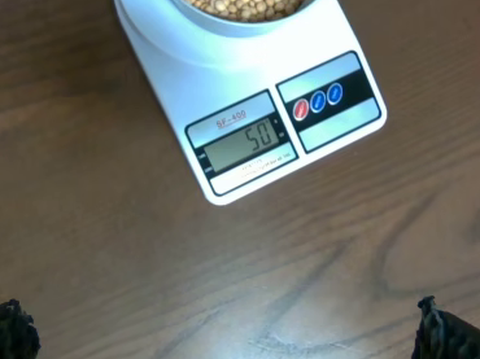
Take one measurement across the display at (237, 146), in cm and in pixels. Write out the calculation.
Physical span ≈ 5.2 cm
Edge pixels: (209, 160), (273, 130)
Span in pixels = √((273 − 209)² + (160 − 130)²) = 71 px
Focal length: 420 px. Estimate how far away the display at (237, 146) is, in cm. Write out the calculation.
Distance from the camera = focal length × physical span ÷ span in pixels = 420 × 5.2 ÷ 71 = 30.8 cm
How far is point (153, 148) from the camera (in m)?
0.313
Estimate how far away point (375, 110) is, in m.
0.317
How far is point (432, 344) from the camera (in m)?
0.096
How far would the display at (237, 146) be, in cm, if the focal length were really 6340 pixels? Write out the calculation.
Distance from the camera = focal length × physical span ÷ span in pixels = 6340 × 5.2 ÷ 71 = 464.3 cm
